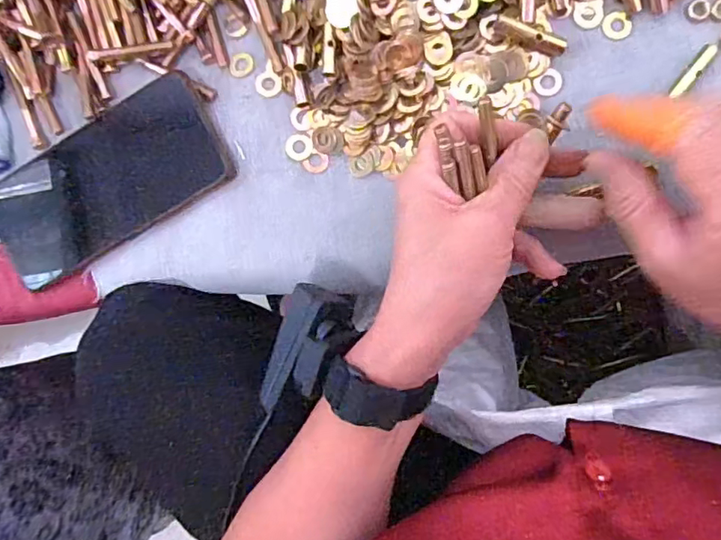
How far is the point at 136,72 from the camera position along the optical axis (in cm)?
37.5

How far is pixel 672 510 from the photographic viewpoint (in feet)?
0.822

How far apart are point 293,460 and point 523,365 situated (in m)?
0.424

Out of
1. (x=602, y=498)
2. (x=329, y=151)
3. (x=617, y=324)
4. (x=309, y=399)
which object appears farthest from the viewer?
(x=617, y=324)

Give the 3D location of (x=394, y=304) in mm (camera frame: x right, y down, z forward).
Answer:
(18, 17, 276)

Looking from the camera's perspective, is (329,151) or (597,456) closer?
(597,456)

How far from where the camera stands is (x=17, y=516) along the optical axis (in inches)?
18.56

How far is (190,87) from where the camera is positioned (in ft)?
1.202

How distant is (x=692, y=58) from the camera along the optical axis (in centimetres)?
30.8

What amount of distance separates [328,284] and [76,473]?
33.0cm

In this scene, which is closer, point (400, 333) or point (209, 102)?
point (400, 333)

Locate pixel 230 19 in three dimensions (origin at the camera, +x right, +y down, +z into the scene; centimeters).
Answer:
(-8.2, -16.0, 36.1)

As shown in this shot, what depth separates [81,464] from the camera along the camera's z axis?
52.8cm

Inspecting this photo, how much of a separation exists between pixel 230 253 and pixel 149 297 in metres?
0.284

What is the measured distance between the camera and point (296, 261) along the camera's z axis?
36.3 cm

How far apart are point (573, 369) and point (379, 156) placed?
418 millimetres

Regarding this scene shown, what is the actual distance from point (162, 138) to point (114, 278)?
0.329ft

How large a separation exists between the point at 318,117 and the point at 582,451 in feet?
0.808

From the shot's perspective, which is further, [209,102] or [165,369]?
[165,369]

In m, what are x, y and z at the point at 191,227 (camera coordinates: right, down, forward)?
(-0.109, -0.028, 0.374)

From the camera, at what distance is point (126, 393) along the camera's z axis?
0.584 metres

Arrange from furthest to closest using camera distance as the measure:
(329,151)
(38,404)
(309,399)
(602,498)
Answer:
(38,404), (329,151), (309,399), (602,498)

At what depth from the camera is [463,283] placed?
26.6 cm
